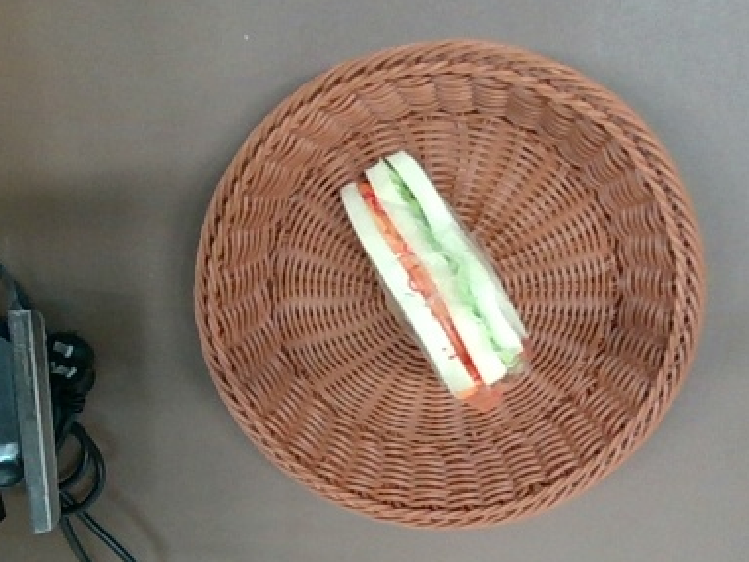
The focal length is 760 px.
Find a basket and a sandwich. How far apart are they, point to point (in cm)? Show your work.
Basket: at (606, 281), depth ≈ 47.0 cm
Sandwich: at (437, 274), depth ≈ 39.3 cm
Offset in the image plane ≈ 11.3 cm
Depth offset = 47.0 − 39.3 = 7.7 cm
Total distance = √(offset in the image plane² + depth offset²) = √(11.3² + 7.7²) = 13.7 cm
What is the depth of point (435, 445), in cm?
52.2
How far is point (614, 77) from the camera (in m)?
0.438
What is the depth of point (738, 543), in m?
0.542
